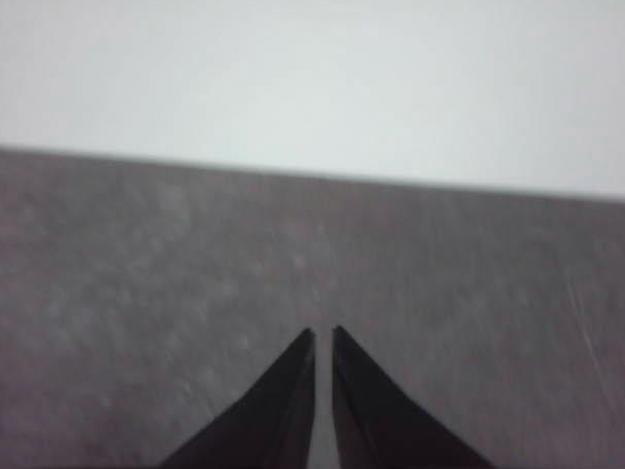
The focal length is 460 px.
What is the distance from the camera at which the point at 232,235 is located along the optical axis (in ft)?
1.776

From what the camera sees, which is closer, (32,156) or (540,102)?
(540,102)

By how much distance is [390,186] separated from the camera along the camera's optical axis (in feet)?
2.341

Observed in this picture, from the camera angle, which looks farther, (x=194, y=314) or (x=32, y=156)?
(x=32, y=156)

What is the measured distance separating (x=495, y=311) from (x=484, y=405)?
0.127 m

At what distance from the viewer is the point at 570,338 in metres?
0.415

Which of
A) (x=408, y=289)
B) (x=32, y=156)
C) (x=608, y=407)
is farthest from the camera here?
(x=32, y=156)

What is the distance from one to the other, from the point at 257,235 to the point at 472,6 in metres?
0.411

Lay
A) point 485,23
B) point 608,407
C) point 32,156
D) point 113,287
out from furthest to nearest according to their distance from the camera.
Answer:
point 32,156 → point 485,23 → point 113,287 → point 608,407

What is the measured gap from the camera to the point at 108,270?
46.1 cm

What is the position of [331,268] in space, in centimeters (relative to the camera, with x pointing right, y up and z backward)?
(2.1, -3.6, -49.1)

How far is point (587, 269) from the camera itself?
52.7 cm

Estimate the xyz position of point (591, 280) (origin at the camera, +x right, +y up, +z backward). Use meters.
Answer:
(0.306, -0.051, -0.504)

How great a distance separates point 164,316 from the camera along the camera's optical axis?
15.88 inches

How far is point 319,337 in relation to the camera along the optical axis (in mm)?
393

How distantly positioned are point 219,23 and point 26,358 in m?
0.490

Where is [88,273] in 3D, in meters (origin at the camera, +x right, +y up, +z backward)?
(-0.216, -0.038, -0.453)

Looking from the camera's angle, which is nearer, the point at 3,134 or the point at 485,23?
the point at 485,23

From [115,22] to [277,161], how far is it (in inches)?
11.65

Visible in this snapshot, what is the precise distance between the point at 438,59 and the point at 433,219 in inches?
8.80

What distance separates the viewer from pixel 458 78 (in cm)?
64.8

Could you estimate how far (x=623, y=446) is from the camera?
1.028 feet

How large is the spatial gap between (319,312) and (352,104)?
37.1cm
